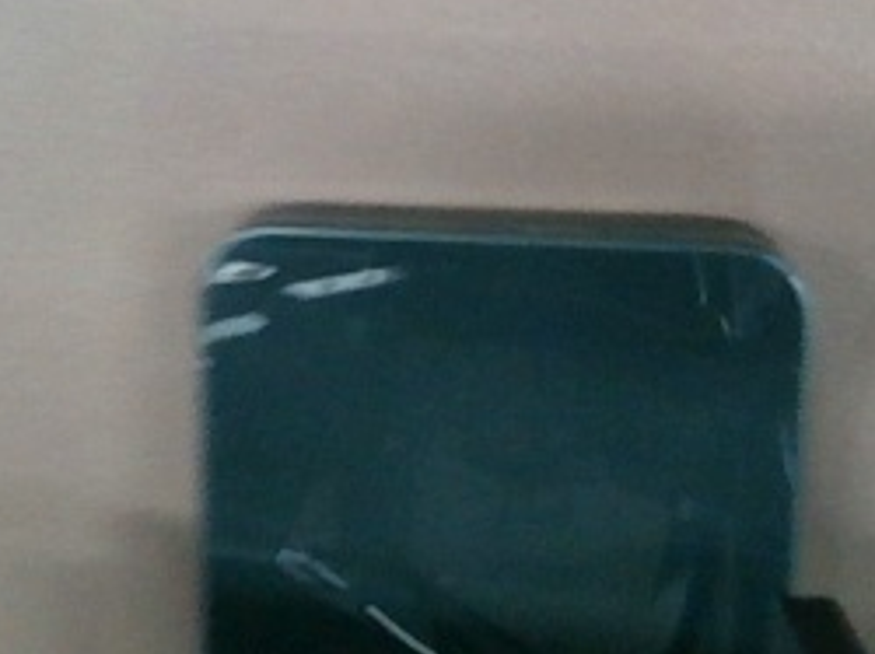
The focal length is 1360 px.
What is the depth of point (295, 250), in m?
0.168
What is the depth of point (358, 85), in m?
0.176
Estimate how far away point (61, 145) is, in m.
0.180
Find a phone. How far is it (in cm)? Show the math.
Location: (505, 428)
Edges: (209, 523), (789, 560)
Size in pixels = sqrt((789 - 209)**2 + (560 - 523)**2) = 581 px
Physical size ~ 7.3 cm
Depth = focal length * physical size / size in pixels = 1360 * 7.3 / 581 = 17.1 cm
